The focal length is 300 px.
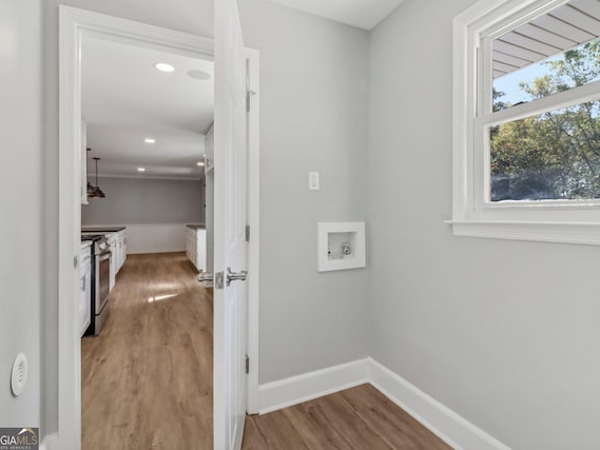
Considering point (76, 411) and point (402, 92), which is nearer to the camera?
point (76, 411)

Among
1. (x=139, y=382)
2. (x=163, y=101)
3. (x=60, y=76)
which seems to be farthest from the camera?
(x=163, y=101)

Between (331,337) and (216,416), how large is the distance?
43.0 inches

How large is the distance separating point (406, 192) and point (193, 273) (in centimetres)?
548

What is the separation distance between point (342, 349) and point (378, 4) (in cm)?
221

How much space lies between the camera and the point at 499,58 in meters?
1.41

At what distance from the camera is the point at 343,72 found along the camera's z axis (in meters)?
2.03

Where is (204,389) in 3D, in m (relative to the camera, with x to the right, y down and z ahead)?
(-0.66, 1.14, 2.12)

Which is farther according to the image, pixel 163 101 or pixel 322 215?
pixel 163 101

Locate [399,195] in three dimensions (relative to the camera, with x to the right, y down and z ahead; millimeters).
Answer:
(620, -184, 1873)

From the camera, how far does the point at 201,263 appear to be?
631cm

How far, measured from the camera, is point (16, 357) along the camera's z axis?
3.77 feet

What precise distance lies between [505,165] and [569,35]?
0.53 metres

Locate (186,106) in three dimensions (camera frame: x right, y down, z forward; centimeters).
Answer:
(-140, -145, 377)

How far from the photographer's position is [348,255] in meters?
2.13

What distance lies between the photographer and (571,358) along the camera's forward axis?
3.63ft

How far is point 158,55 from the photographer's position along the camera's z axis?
2579mm

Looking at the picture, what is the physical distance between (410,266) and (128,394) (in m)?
2.03

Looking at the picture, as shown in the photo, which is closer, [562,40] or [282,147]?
[562,40]

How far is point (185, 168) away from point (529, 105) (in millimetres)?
8315

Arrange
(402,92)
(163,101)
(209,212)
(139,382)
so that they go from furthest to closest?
1. (209,212)
2. (163,101)
3. (139,382)
4. (402,92)

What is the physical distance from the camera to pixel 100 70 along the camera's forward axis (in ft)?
9.30

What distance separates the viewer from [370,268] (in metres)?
2.13
